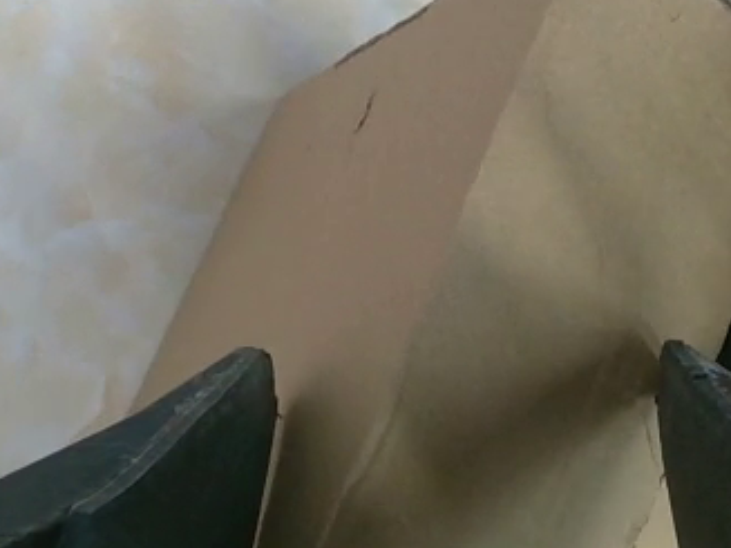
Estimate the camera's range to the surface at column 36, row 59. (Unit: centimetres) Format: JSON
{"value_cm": 27.7}
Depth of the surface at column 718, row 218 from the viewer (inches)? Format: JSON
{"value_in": 5.9}
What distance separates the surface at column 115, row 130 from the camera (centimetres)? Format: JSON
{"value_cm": 28.6}
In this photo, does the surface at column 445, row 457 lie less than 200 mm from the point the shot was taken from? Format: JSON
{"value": true}
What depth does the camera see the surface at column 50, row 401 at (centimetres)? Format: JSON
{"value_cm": 27.8}
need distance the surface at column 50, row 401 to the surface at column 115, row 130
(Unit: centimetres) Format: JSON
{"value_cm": 8.6}
